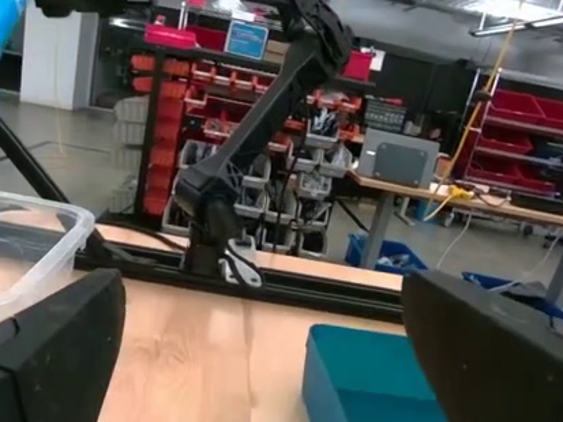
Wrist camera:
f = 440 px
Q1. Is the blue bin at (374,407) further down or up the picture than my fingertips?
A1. down

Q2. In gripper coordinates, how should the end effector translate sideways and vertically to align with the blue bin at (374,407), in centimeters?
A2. 14.0 to the right, 27.9 down

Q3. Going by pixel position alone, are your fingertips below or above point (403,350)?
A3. above

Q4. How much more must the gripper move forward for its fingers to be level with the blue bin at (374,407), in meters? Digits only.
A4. 0.234

